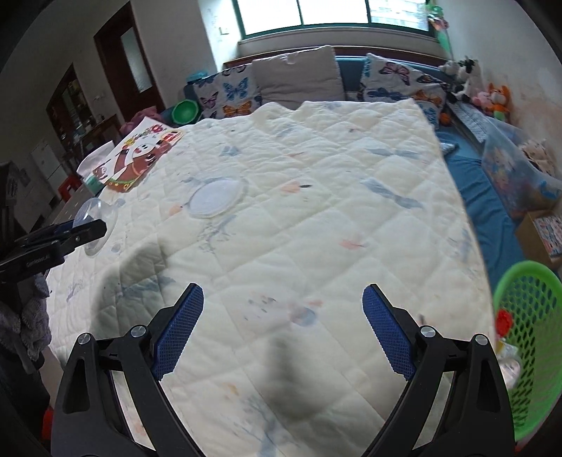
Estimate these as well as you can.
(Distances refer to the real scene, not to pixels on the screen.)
The vector from the spot at pixel (226,186) to the spot at pixel (307,335) has a length of 239 mm.
The vector from the spot at pixel (293,340) to the spot at pixel (449,148) has a length of 1116 mm.
The vector from the spot at pixel (261,186) to the spot at pixel (221,342) has a length of 206 mm.
